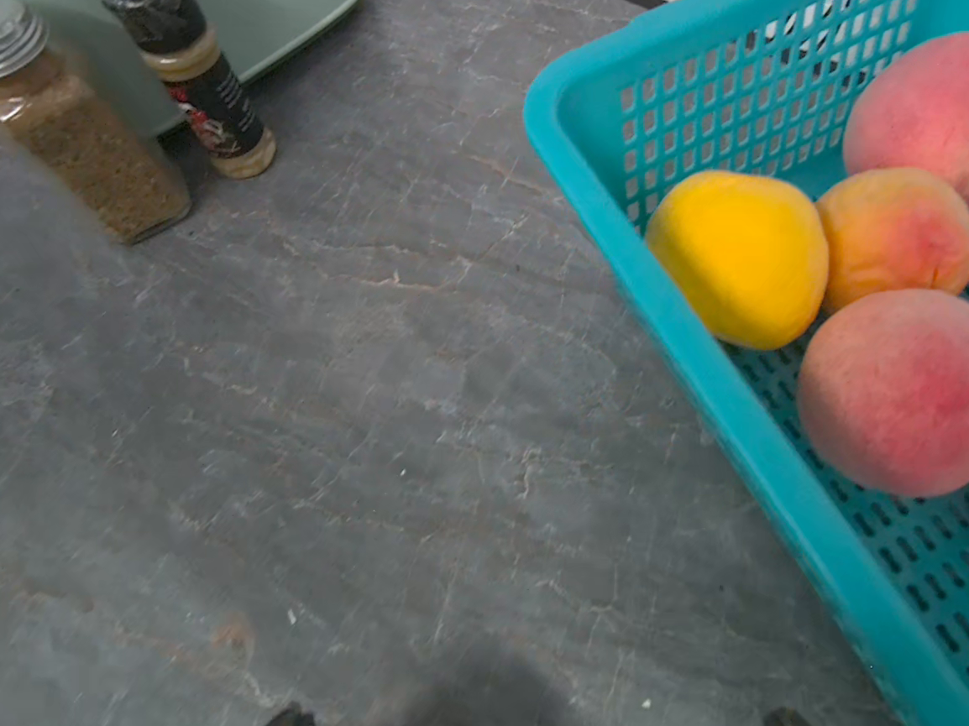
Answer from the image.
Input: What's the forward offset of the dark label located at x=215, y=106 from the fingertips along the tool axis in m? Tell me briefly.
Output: About 0.282 m.
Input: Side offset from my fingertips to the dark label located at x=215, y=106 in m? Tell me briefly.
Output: Close to 0.186 m left.
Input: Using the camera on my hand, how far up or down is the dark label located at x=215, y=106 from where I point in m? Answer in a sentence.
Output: Move 0.066 m up.
